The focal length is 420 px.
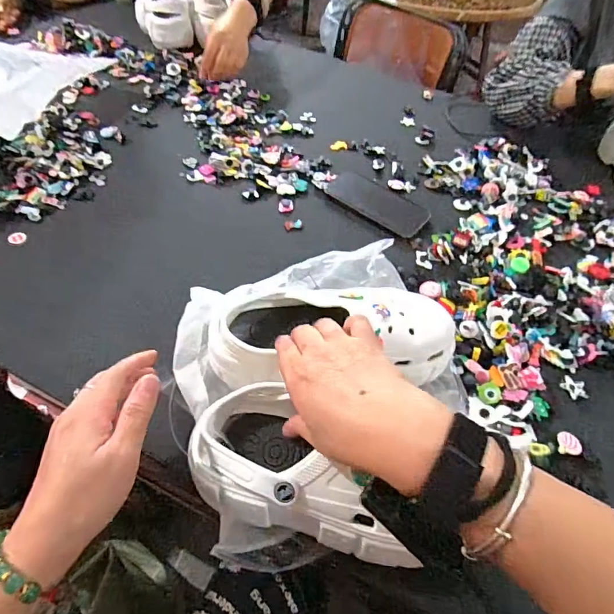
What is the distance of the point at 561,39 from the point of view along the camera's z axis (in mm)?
798

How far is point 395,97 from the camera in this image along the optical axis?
93.2 centimetres

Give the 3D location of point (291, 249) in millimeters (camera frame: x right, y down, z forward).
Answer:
(-22, -84, 604)

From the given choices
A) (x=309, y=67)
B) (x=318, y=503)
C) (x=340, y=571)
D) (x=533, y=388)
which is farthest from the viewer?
(x=309, y=67)

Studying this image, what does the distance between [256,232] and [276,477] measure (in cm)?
38.6

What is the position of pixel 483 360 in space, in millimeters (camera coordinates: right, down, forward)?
(211, 64, 511)

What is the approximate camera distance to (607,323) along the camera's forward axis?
0.53m

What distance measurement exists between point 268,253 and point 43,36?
2.622ft

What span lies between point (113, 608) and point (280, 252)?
0.70 metres

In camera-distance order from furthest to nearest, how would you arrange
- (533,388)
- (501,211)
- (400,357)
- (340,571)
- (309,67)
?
(309,67)
(501,211)
(340,571)
(533,388)
(400,357)

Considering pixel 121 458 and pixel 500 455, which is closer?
pixel 500 455

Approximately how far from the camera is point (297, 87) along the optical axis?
906 millimetres

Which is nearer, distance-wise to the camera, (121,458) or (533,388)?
(121,458)

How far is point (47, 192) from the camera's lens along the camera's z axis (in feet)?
1.96

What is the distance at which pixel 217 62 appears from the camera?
2.485 ft

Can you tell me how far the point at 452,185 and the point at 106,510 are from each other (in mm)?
676

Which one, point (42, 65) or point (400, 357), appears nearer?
point (400, 357)

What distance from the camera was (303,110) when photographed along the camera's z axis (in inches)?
33.14

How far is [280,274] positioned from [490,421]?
0.29 m

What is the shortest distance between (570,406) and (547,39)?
0.72m

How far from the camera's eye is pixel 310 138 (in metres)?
0.78

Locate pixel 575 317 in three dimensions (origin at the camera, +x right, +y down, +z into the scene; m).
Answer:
(0.332, 0.012, 0.532)

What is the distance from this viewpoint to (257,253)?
0.60 m
